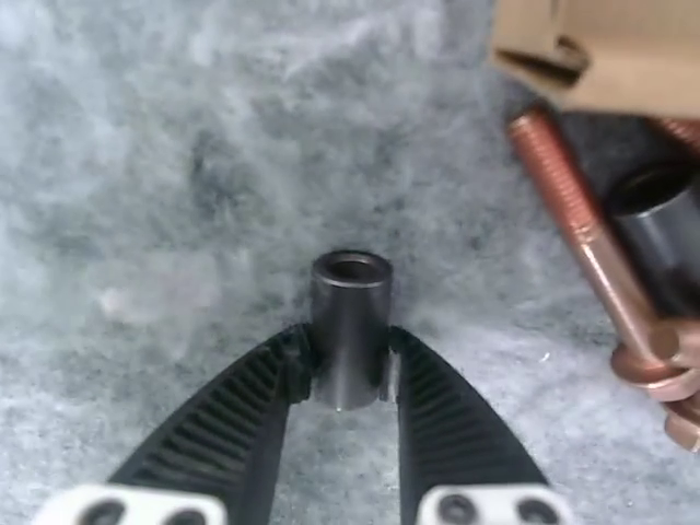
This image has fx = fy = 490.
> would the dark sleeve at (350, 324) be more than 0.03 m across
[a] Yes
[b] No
[b] No
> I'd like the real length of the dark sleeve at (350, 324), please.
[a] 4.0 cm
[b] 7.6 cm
[a] 4.0 cm
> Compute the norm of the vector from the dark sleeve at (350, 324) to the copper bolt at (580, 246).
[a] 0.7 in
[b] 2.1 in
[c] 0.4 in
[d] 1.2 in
[b] 2.1 in
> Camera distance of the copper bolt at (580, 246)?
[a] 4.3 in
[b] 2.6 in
[a] 4.3 in
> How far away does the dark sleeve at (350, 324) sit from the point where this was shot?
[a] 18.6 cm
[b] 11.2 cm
[b] 11.2 cm
